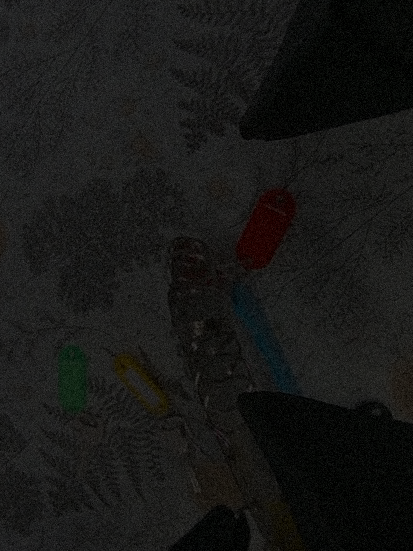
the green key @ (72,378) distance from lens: 0.324 m
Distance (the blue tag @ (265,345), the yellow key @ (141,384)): 0.089 m
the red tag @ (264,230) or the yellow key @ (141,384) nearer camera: The red tag
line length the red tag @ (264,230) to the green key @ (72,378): 0.172 m
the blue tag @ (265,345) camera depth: 0.271 m
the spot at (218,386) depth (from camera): 0.178 m
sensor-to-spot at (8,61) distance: 0.317 m
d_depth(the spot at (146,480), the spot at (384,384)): 0.058 m
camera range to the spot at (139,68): 0.285 m
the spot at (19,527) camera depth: 0.362 m
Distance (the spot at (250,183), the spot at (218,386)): 0.136 m
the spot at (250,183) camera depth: 0.271 m
